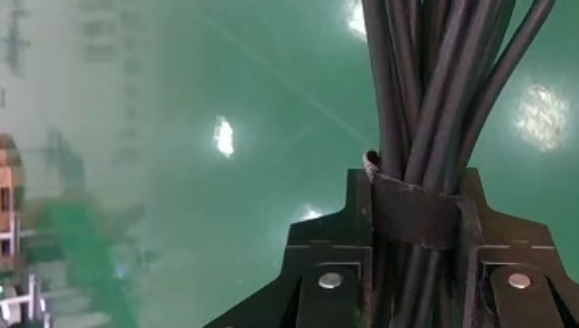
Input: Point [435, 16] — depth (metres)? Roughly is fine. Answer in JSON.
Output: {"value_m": 0.14}
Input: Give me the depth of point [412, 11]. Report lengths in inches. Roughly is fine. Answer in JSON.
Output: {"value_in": 6}
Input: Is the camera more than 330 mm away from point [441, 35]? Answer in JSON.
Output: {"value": false}
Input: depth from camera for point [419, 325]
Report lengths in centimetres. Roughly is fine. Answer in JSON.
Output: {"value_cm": 15}
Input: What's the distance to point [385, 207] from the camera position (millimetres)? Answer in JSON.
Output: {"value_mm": 150}
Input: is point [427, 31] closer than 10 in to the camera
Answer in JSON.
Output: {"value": true}
